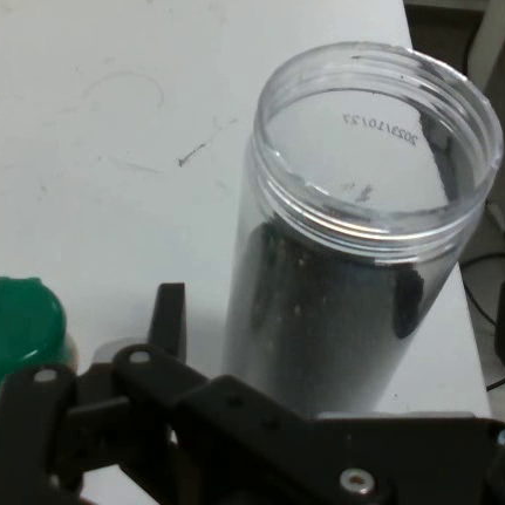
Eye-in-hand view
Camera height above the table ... 30 cm
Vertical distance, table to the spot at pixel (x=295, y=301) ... 13 cm
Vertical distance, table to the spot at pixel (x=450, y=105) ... 17 cm
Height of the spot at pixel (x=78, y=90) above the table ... 0 cm
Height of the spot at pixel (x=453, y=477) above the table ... 20 cm
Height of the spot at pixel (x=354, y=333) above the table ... 12 cm
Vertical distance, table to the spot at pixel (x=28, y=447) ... 19 cm
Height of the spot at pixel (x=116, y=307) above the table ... 0 cm
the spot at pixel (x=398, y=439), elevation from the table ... 19 cm
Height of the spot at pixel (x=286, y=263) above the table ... 15 cm
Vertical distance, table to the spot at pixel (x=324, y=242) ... 16 cm
